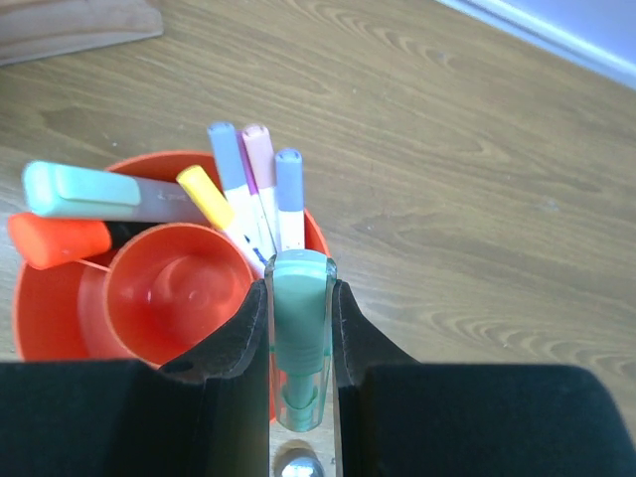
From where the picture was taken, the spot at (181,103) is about 299 mm away.
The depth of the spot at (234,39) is 318 mm.
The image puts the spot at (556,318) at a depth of 347 mm.
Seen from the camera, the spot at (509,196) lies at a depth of 356 mm.
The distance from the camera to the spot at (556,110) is 387 mm.
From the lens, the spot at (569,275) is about 358 mm away.
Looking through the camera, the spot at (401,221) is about 327 mm away.
